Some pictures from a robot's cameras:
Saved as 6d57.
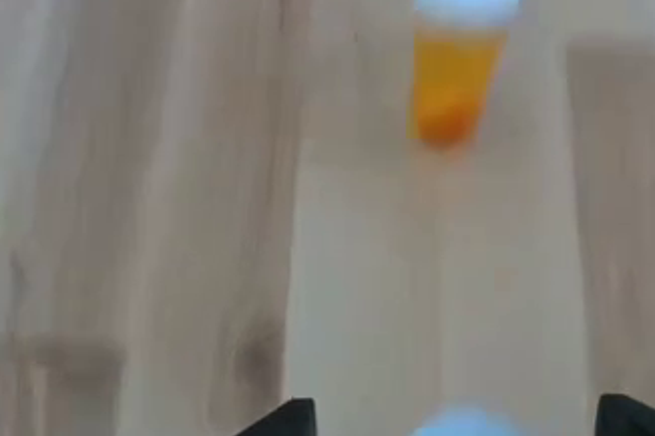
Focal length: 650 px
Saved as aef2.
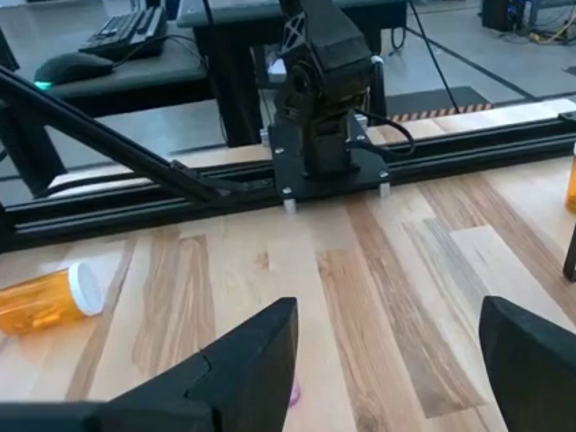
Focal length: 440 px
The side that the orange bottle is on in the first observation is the right.
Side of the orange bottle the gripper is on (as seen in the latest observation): right
